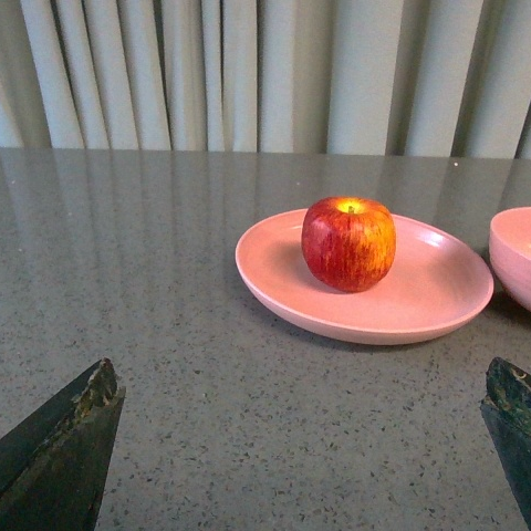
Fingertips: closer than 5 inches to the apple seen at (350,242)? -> Nope.
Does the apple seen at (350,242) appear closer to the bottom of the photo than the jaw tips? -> Nope.
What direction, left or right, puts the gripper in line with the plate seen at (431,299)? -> Right.
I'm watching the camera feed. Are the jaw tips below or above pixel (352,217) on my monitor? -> Below.
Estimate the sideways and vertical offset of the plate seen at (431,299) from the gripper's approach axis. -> Right: 5.0 inches, down: 4.5 inches.
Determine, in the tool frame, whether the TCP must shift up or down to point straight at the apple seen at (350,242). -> Down.
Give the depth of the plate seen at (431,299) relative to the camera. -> 13.1 inches.
